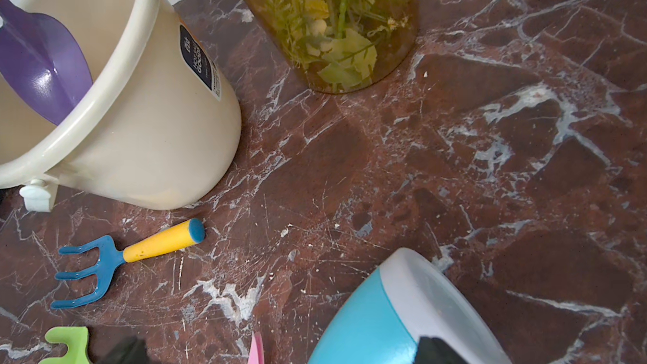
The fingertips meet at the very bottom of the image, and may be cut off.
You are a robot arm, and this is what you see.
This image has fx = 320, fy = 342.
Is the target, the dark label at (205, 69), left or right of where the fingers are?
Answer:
left
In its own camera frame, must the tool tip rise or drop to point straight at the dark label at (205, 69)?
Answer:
up
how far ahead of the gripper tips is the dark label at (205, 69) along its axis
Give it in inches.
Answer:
9.6
